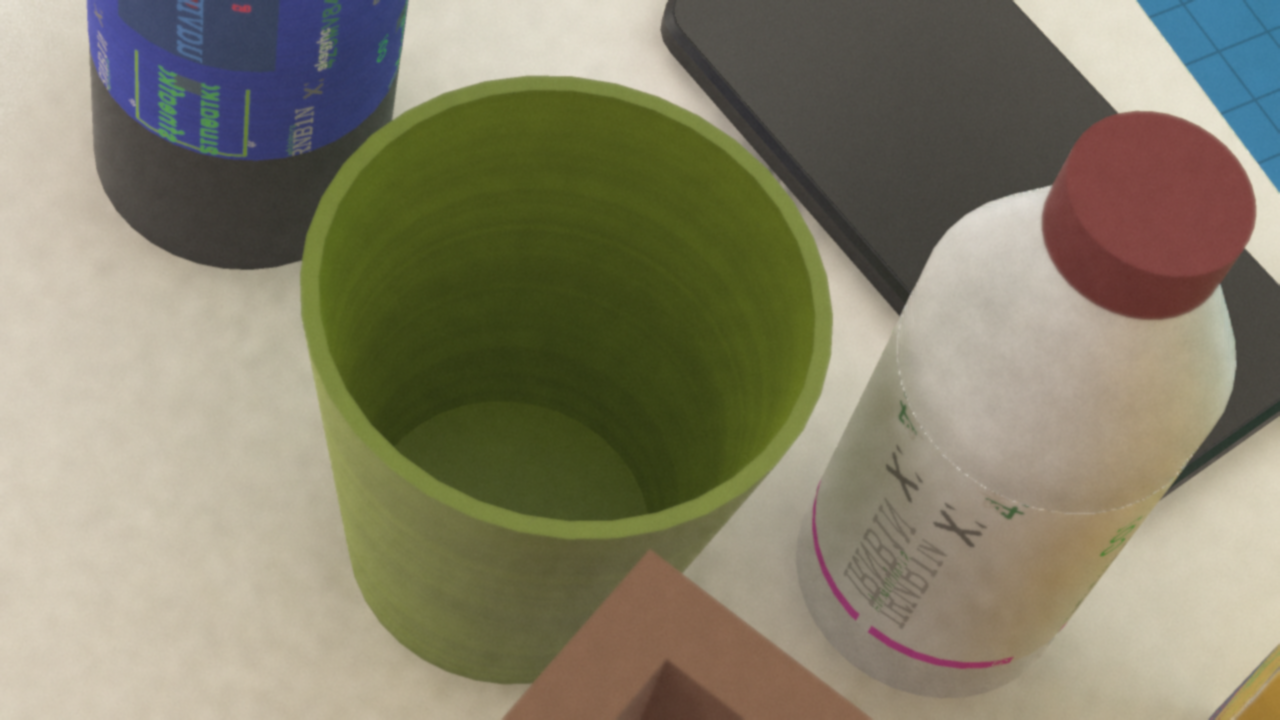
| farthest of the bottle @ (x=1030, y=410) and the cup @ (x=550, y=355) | the cup |
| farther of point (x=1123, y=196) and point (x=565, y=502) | point (x=565, y=502) |
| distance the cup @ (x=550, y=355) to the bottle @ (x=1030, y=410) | 5 inches |
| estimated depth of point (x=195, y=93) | 18 inches |
